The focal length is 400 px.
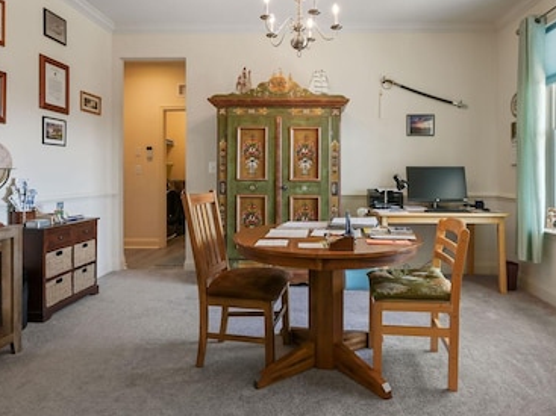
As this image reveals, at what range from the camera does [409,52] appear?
14.1 ft

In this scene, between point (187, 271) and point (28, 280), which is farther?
point (187, 271)

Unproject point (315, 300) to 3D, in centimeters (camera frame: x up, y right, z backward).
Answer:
(-48, 22, -221)

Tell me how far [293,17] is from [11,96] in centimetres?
262

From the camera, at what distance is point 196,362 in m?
2.46

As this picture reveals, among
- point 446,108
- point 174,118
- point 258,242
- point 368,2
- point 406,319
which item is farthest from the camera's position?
point 174,118

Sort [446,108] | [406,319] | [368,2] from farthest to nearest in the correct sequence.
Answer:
[446,108]
[368,2]
[406,319]

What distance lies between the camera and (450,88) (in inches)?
169

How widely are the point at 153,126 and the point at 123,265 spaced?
2.08 m

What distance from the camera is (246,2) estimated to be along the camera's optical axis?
3739 mm

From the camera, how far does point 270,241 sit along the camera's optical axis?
216 cm

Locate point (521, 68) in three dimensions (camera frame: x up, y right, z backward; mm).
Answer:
(1277, 2234, -3355)

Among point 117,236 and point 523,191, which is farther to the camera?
point 117,236

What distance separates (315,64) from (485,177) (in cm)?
232

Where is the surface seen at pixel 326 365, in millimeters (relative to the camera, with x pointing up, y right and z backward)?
(-842, 277, -2278)

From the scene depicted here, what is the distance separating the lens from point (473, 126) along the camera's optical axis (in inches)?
169

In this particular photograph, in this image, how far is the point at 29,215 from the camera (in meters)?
3.30

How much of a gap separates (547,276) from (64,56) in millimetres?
4860

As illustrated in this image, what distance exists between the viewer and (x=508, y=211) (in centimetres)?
406

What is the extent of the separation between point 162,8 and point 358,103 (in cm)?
233

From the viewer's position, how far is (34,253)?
10.4ft

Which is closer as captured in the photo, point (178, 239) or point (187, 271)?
point (187, 271)

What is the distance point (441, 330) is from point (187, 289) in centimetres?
254
